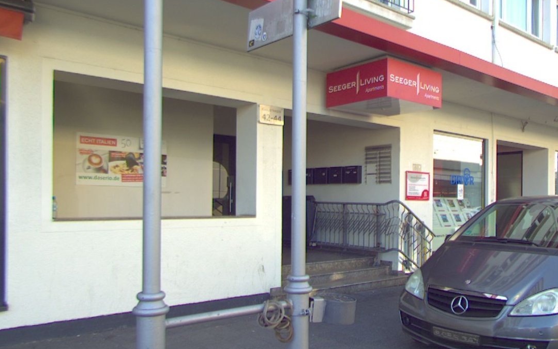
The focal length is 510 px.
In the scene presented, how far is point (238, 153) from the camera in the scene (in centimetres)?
740

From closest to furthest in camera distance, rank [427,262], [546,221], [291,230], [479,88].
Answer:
[427,262] < [546,221] < [479,88] < [291,230]

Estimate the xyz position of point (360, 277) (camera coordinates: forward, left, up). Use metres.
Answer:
(8.37, -1.36, -1.64)

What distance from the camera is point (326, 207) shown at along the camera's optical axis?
407 inches

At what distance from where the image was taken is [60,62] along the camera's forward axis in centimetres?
561

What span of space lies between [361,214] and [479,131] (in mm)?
3181

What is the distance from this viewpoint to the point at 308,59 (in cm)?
286

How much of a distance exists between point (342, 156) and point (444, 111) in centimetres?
213

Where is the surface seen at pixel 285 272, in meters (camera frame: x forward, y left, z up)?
(7.85, -0.11, -1.45)

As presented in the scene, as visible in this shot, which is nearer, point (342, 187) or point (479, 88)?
point (479, 88)

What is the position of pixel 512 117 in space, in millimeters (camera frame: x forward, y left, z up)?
(11391, -5348, 1273)

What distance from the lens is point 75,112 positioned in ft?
25.2

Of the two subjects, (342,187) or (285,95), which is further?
(342,187)

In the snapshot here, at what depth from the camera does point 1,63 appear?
17.5 ft

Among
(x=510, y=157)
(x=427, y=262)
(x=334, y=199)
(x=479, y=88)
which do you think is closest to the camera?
(x=427, y=262)

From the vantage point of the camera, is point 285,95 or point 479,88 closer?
point 285,95

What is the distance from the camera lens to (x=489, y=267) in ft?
14.6

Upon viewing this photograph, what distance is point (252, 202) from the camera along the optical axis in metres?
7.14

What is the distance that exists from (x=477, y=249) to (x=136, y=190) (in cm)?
529

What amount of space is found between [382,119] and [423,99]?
1.48 meters

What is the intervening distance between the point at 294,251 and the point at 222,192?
5.69 ft

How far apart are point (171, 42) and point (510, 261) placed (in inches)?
140

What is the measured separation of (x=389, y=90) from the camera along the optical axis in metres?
6.72
